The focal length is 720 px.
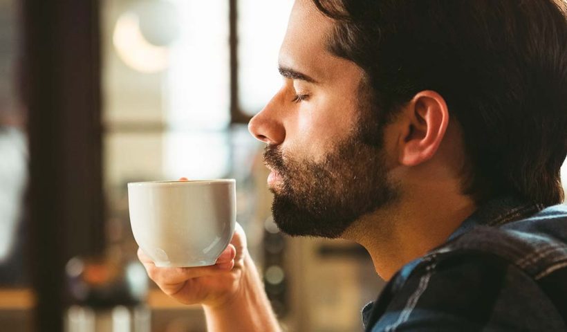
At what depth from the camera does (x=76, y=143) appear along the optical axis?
3.99 meters

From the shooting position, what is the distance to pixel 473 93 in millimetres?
1007

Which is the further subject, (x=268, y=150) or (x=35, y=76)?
(x=35, y=76)

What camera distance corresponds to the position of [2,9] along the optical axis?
13.1 feet

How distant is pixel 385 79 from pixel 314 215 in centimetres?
22

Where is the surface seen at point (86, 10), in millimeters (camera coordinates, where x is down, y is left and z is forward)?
(-857, 1081, 3975)

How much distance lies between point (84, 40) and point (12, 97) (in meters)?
0.50

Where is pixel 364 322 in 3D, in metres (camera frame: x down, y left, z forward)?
(0.22, -0.11, 1.00)

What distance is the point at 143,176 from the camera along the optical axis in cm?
415

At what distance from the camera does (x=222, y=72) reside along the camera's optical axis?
4.05 m

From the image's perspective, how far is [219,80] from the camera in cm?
406

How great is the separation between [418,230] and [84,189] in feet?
10.6

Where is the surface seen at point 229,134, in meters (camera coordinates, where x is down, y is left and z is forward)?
(-0.18, 0.30, 4.06)

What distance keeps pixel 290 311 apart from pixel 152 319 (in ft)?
2.43

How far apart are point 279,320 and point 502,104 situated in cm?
238

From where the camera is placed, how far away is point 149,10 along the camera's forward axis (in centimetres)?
404

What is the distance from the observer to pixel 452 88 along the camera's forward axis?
3.31 feet

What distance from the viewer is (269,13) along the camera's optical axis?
4.08m

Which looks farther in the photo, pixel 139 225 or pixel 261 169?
pixel 261 169

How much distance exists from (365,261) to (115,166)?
1.51 meters
